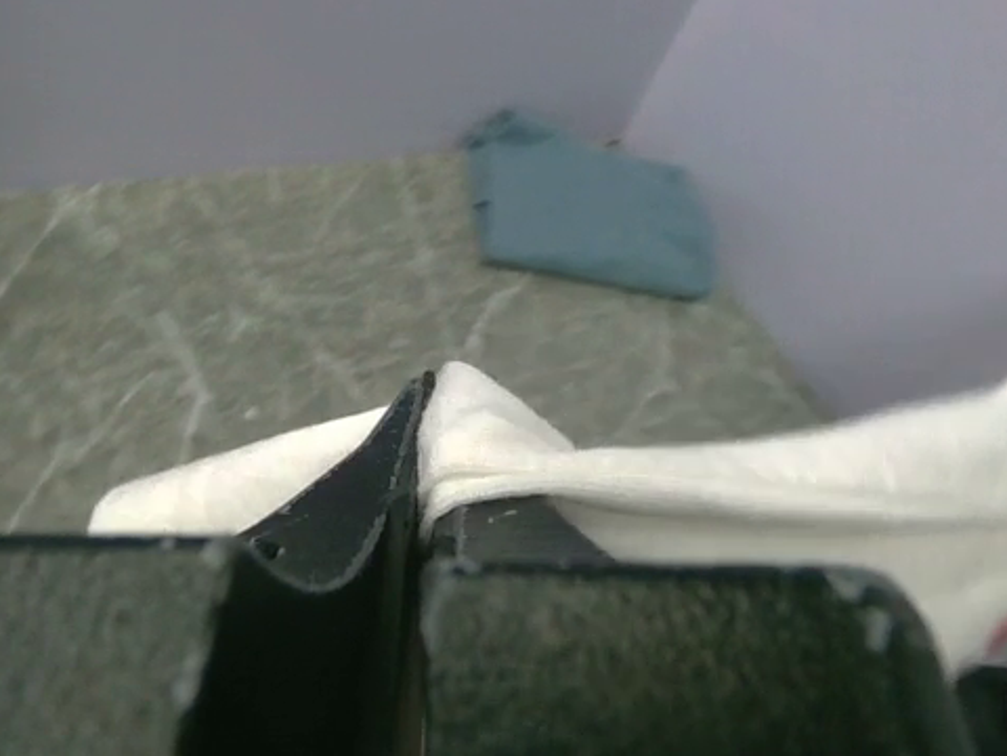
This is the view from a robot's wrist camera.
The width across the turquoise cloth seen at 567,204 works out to 28.7 centimeters.
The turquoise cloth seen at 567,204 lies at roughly 95.5 centimeters from the camera.
